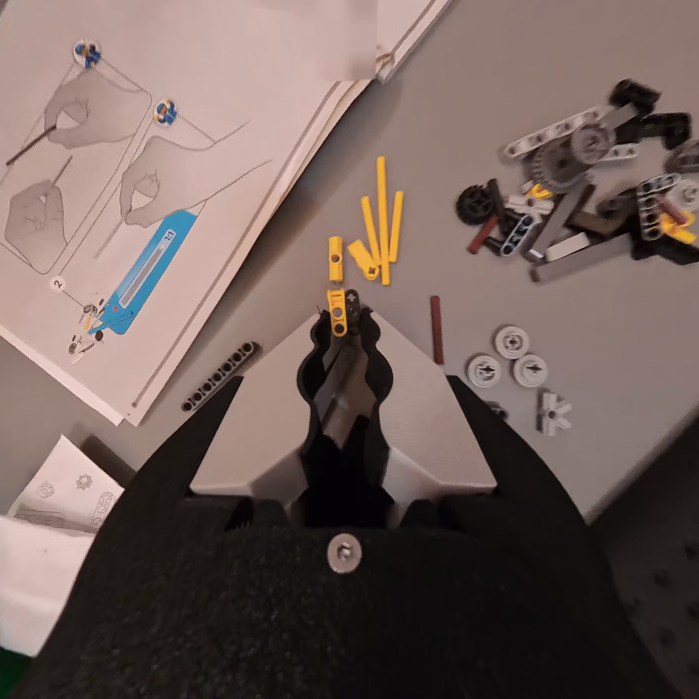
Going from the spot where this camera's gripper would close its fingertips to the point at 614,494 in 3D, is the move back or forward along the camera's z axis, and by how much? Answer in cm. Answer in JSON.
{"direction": "forward", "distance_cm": 1.9}

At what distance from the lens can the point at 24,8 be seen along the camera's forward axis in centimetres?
16.4

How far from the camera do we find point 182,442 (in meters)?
0.073

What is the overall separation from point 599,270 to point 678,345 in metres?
0.063

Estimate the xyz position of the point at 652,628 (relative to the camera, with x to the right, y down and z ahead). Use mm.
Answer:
(157, 145, 152)

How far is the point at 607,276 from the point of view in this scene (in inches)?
6.64

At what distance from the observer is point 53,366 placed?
173 mm

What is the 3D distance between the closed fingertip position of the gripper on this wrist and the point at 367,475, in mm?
88

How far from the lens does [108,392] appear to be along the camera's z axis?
17.2 cm

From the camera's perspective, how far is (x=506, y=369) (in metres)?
0.171

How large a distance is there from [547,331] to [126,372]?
246 millimetres

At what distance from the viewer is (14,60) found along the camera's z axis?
0.546 ft

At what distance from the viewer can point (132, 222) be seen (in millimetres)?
168

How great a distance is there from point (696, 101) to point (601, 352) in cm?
15.0

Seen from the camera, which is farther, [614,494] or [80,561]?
[614,494]

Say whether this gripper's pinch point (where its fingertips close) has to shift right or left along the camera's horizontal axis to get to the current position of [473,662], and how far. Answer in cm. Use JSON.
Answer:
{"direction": "right", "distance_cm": 1.7}

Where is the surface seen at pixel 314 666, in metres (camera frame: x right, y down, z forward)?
(-0.005, 0.042, 0.039)

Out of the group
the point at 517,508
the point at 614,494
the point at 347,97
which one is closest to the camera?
the point at 517,508

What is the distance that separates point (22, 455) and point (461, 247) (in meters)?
0.288

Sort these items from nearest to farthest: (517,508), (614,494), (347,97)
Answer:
(517,508), (347,97), (614,494)

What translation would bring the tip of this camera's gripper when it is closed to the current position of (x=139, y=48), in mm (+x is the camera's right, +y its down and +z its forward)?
(-117, -152, 10)

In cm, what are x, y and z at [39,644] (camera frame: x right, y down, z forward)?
(-16.9, 16.1, 16.0)

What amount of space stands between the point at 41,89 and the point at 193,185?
0.107 metres

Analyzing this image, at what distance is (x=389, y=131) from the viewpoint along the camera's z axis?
0.553 ft

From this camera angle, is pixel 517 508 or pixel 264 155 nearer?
pixel 517 508

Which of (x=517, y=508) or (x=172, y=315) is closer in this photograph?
(x=517, y=508)

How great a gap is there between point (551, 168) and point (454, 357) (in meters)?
0.112
